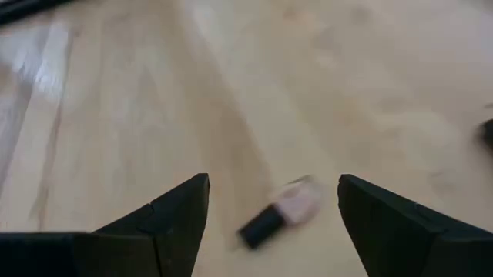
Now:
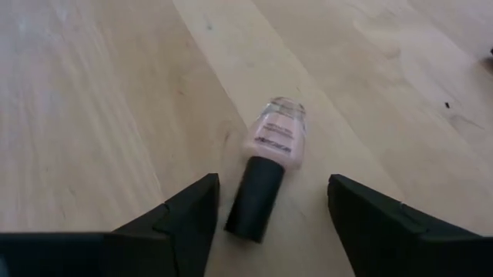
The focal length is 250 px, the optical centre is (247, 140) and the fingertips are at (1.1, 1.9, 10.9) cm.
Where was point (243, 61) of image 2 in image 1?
[283, 142]
